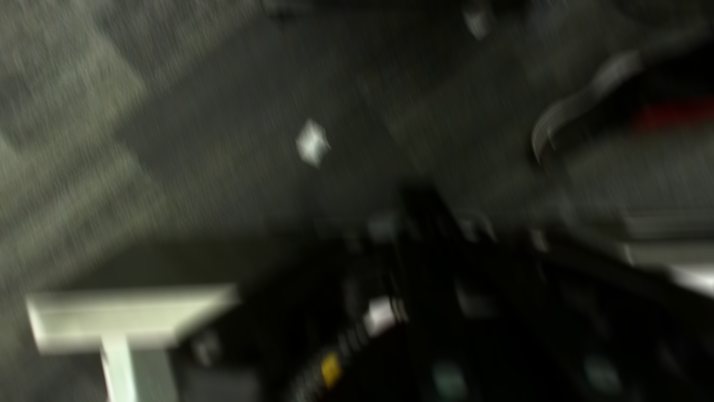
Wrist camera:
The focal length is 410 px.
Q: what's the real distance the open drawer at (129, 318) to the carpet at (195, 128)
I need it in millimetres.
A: 869
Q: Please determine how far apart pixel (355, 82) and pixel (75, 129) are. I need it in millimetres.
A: 648
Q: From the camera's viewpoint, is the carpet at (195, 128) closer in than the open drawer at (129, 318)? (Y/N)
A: N
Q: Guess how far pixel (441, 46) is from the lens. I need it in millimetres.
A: 915
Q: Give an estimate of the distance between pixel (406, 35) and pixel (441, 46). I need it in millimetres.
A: 83
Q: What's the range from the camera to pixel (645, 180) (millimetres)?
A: 1006
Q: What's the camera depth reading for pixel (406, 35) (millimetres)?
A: 906
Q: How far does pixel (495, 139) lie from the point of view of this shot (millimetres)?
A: 969
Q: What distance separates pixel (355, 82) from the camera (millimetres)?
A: 927
